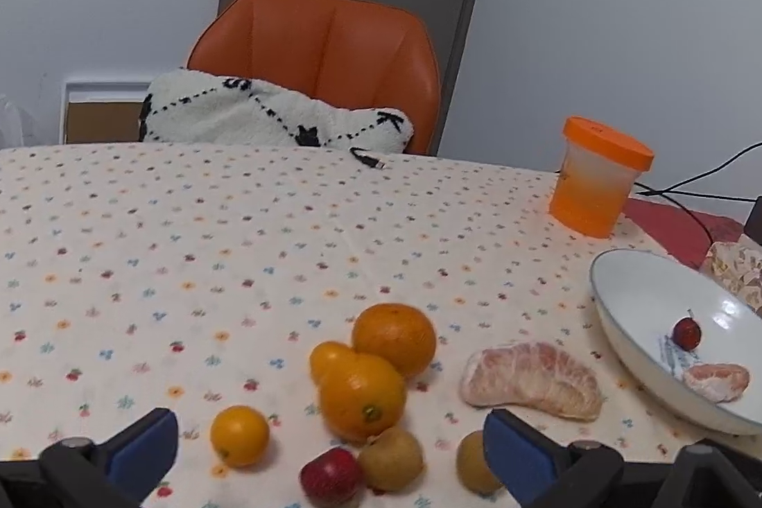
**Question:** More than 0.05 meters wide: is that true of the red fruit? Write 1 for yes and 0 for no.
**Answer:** 0

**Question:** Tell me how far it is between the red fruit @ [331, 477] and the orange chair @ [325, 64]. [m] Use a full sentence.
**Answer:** The vector from the red fruit to the orange chair has a length of 0.904 meters.

